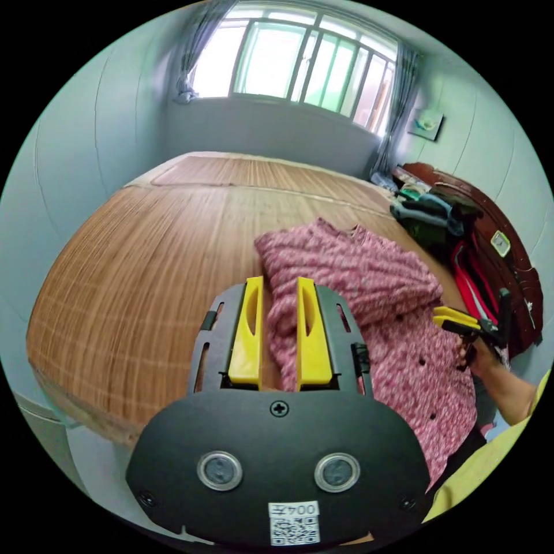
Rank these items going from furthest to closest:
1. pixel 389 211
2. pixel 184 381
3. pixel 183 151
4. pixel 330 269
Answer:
pixel 183 151, pixel 389 211, pixel 330 269, pixel 184 381

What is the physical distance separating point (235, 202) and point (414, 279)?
1.821 feet

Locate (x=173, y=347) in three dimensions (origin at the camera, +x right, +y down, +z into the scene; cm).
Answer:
(-15.5, 9.6, 20.0)

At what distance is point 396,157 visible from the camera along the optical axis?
57.07 inches

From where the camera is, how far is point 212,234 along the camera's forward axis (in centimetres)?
37.3

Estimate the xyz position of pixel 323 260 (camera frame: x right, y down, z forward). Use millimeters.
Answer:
(74, -36, 262)

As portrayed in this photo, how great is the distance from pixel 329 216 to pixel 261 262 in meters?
0.377

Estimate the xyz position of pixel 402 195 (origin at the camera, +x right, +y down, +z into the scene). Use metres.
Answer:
(0.955, -0.672, 0.934)

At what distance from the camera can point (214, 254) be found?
33.2 centimetres

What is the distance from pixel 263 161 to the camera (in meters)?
0.966

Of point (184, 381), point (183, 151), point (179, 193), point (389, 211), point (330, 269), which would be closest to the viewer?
point (184, 381)

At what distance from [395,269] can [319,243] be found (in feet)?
0.558

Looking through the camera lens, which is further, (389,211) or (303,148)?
(303,148)

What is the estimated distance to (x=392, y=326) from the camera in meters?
0.263

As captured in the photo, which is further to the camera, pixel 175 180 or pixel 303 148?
pixel 303 148

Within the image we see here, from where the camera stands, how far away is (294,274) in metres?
0.241

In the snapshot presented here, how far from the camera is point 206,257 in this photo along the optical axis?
0.322 metres

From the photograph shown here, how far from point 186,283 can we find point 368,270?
13.09 inches

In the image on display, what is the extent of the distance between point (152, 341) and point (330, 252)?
0.335 meters

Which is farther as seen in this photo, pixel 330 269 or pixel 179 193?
pixel 179 193

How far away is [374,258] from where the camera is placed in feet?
0.988

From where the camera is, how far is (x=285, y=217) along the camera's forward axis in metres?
0.486

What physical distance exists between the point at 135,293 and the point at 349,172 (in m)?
2.490
